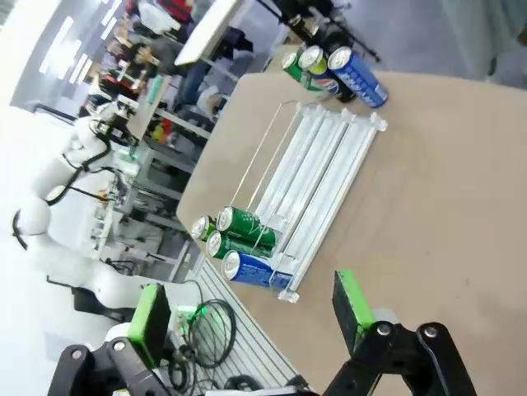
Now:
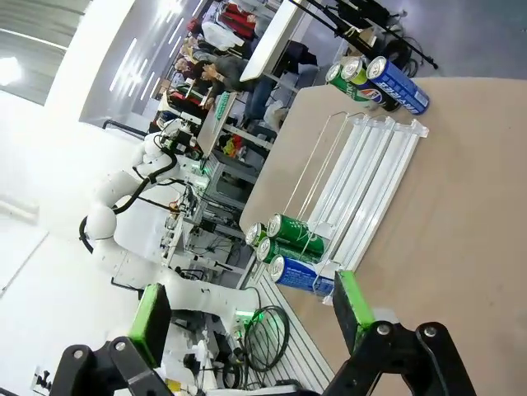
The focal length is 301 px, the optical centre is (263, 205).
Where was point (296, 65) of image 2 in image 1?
[231, 51]
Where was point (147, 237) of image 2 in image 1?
[78, 228]
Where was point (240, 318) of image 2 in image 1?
[182, 313]
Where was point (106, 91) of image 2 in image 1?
[38, 73]
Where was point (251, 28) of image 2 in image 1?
[187, 12]
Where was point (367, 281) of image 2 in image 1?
[325, 275]
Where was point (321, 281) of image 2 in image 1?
[276, 276]
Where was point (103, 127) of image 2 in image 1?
[33, 111]
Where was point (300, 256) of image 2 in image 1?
[252, 251]
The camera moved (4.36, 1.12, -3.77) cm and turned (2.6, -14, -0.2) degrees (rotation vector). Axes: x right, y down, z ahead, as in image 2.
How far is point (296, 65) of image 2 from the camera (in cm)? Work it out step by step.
Same point in image 1: (231, 51)
Lens distortion: too large to triangulate
Depth by eye ≈ 328.7 cm
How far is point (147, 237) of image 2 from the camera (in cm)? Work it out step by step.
Same point in image 1: (78, 228)
Lens distortion: too large to triangulate
Depth by eye ≈ 303.1 cm
